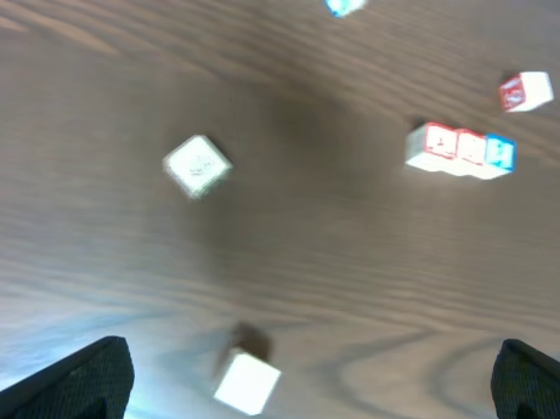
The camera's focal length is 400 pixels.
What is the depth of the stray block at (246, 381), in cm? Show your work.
Real size ~ 3.4 cm
Endpoints: (233, 407), (258, 359)
Size in pixels = sqrt((258 - 233)**2 + (407 - 359)**2) = 54 px
Distance from the camera = focal length * real size / size in pixels = 400 * 3.4 / 54 = 25.2 cm
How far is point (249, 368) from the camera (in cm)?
25.8
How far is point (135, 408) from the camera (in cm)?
26.0
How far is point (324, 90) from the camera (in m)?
0.34
